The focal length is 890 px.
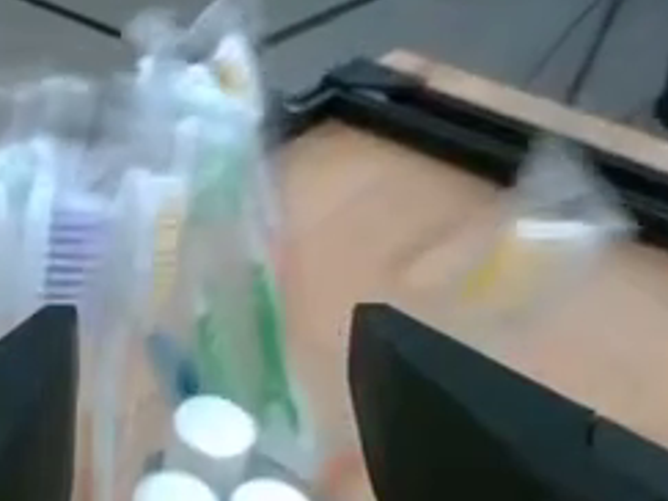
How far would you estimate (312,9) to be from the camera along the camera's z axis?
11.031 ft

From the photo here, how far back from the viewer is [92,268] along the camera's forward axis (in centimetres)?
16.9

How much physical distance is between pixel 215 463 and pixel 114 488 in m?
0.04

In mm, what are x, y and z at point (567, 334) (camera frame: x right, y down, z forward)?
(114, 41, 495)

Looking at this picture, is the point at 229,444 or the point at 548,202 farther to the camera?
the point at 229,444

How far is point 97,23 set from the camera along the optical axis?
287.3 centimetres

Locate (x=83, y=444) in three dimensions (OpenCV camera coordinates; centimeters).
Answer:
(-5.3, 4.2, 18.7)

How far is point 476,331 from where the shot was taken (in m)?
0.48

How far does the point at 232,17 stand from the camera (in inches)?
10.08

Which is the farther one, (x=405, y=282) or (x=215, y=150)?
(x=405, y=282)

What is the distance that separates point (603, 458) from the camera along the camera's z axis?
0.07 metres

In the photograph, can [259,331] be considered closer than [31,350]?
No

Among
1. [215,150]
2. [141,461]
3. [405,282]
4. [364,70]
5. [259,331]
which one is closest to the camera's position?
[215,150]

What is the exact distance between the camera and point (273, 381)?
27.6cm

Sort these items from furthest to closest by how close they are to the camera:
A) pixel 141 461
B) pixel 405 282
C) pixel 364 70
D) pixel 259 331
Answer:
pixel 364 70 > pixel 405 282 > pixel 259 331 > pixel 141 461

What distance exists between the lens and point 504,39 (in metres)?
3.44

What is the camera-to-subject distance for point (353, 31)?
10.663 feet

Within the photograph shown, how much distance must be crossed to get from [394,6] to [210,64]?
3.49m

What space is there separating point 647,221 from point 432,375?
53.9 centimetres

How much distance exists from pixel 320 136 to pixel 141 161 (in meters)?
0.45

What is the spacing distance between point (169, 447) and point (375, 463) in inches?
5.77

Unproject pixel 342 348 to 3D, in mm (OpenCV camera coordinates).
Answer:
(2, 46, 442)

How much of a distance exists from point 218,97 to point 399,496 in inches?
4.76
